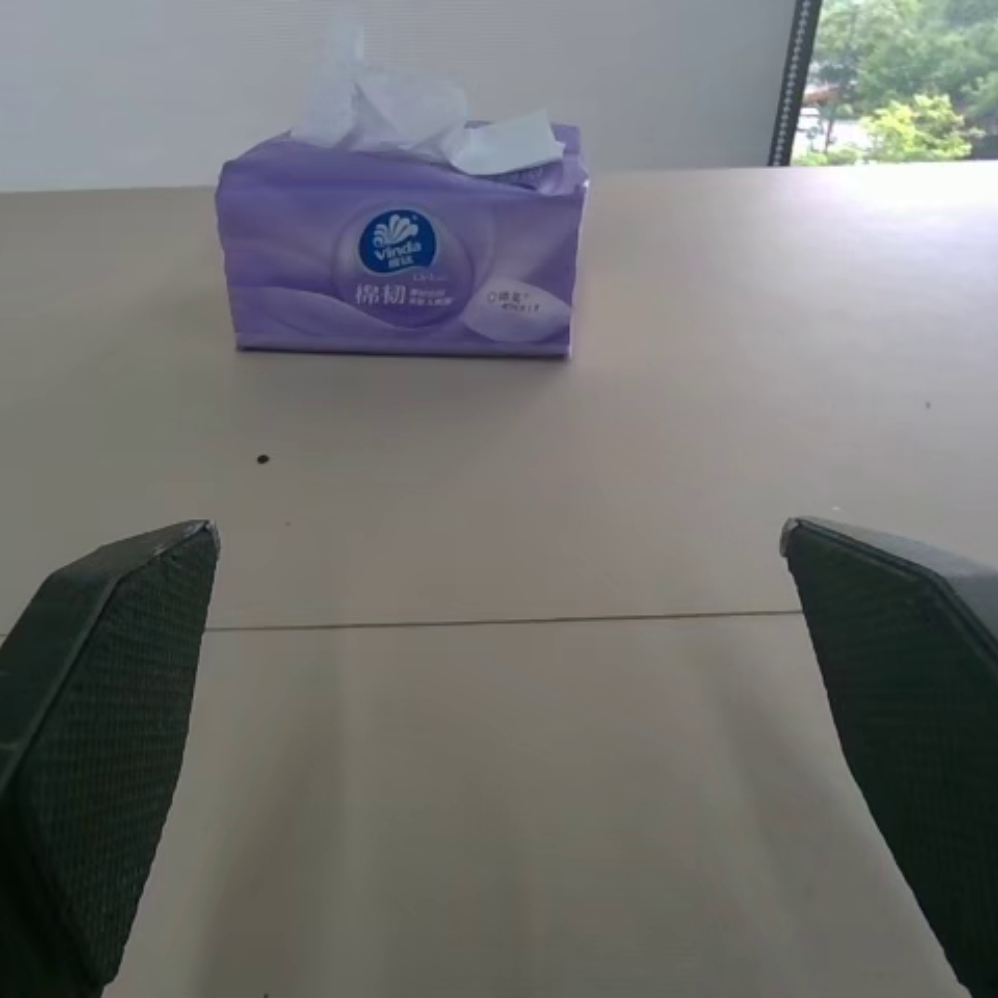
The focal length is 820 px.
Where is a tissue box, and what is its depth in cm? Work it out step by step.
Position in the image: (354, 250)
Opposite edges: (221, 241), (576, 241)
Apparent size = 576 - 221 = 355 px
Actual size ≈ 11.3 cm
Distance from the camera = focal length · actual size / apparent size = 820 · 11.3 / 355 = 26.1 cm
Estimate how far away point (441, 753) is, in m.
0.146
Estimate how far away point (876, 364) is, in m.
0.273
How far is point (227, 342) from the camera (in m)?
0.309
